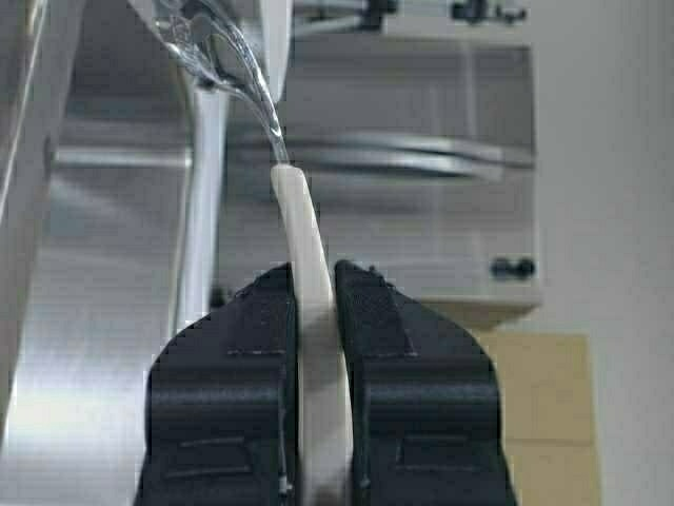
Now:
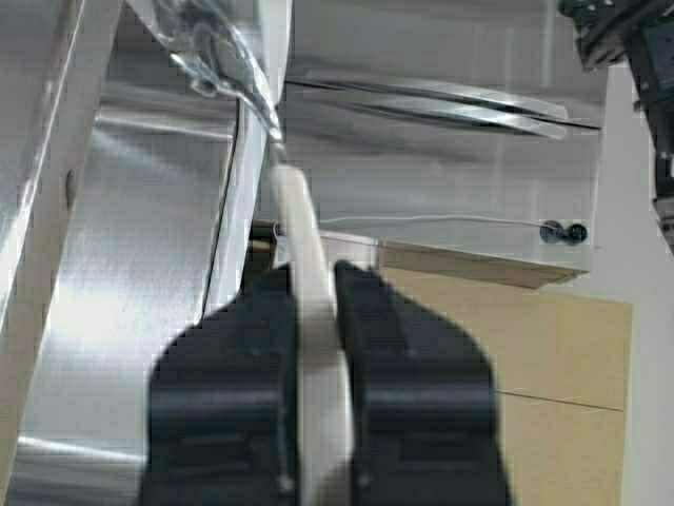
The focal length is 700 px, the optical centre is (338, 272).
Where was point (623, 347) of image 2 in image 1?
[583, 378]
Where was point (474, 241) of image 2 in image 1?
[427, 285]
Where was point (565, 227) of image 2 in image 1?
[513, 261]
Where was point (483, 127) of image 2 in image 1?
[423, 173]
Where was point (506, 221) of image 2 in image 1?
[456, 263]
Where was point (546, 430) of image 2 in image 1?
[519, 470]
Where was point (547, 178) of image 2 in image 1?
[490, 218]
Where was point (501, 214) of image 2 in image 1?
[451, 256]
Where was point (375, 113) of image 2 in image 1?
[317, 169]
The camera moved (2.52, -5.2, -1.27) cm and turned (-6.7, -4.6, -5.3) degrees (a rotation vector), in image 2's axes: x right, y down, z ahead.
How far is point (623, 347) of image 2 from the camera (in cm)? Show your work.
Same point in image 1: (583, 378)
Lens distortion: small
With the camera's turn undone = (583, 378) rotated by (6.7, 4.6, 5.3) degrees = (637, 323)
Shift in y = 323 - 347 = -24 px
Pixels from centre = 323 - 272 = 51 px
Depth = (focal length * move down - pixels from centre * move ahead) / shift = (700 * (-5.2) - 51 * (-1.27)) / (-24) = (-3640 - (-64.77)) / (-24) = -3575.23 / (-24) = 149.0 cm
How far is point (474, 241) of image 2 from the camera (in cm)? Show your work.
Same point in image 1: (427, 285)
Lens distortion: small
With the camera's turn undone = (427, 285) rotated by (6.7, 4.6, 5.3) degrees = (487, 214)
Shift in y = 214 - 241 = -27 px
Pixels from centre = 214 - 272 = -58 px
Depth = (focal length * move down - pixels from centre * move ahead) / shift = (700 * (-5.2) - (-58) * (-1.27)) / (-27) = (-3640 - 73.66) / (-27) = -3713.66 / (-27) = 137.5 cm
